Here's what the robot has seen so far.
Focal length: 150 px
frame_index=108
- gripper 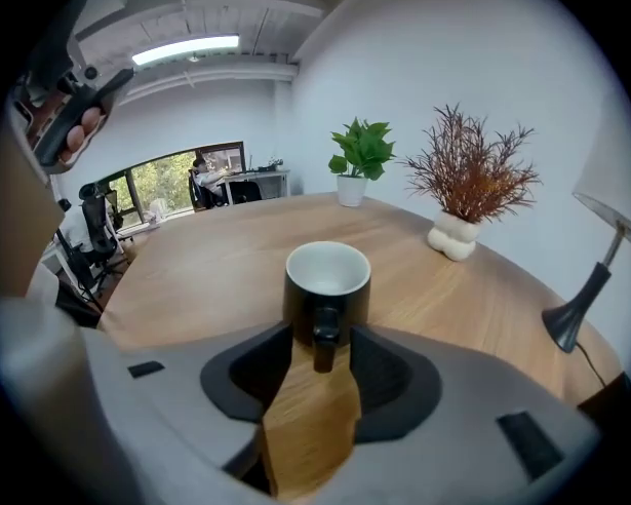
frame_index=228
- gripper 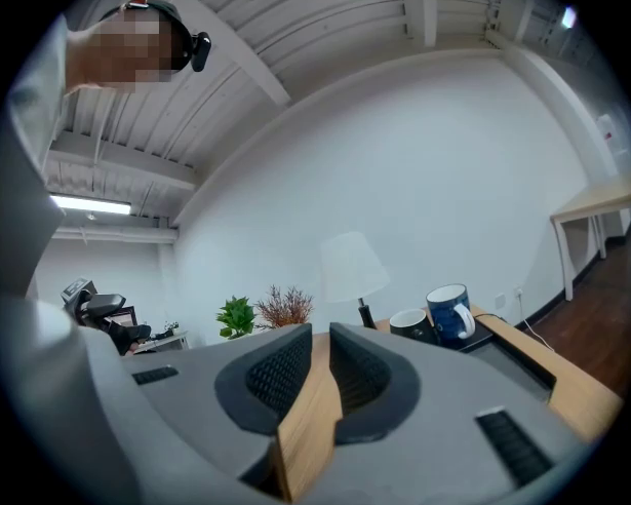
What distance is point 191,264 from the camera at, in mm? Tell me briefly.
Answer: Around 2145 millimeters.
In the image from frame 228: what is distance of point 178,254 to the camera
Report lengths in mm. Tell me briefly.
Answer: Looks like 2460 millimeters.
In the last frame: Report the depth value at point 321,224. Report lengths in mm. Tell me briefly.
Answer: Roughly 1143 millimeters from the viewpoint.
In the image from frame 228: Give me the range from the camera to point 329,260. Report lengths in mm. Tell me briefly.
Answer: Point 329,260 sits about 430 millimeters away.
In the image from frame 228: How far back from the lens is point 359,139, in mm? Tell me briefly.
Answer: Around 998 millimeters.
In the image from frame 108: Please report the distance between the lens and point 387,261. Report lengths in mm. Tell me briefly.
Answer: I'd say 250 millimeters.
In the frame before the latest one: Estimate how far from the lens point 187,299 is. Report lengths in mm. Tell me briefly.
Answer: Roughly 175 millimeters.
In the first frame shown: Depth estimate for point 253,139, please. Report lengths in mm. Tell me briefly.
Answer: Around 2714 millimeters.
